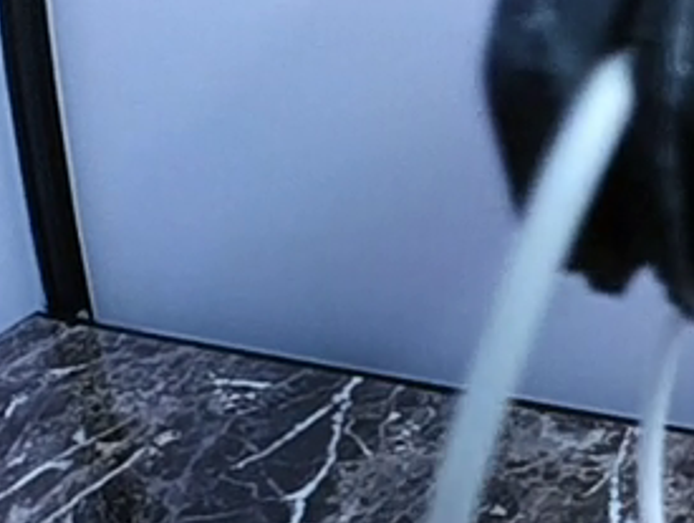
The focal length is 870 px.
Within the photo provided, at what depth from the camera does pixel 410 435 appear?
0.482 metres

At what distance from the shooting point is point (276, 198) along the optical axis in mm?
625

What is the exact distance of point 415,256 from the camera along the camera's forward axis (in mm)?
588

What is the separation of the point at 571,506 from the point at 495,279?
192 millimetres

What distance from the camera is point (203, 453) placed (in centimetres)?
48.1

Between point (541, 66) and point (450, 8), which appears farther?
point (450, 8)

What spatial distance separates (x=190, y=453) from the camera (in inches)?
18.97

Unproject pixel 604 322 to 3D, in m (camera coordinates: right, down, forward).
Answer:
(0.164, 0.037, 0.535)

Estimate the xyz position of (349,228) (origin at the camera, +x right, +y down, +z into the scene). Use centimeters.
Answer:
(0.2, -2.3, 60.3)

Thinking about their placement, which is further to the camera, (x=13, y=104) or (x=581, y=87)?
(x=13, y=104)

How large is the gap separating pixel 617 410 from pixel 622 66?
0.550m

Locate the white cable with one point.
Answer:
(490, 430)

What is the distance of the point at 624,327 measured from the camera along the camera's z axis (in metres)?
0.530

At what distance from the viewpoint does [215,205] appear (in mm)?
651

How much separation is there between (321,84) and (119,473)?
28.3cm

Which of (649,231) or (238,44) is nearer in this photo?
(649,231)

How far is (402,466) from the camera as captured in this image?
1.498 ft

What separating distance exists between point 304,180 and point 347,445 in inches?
8.22
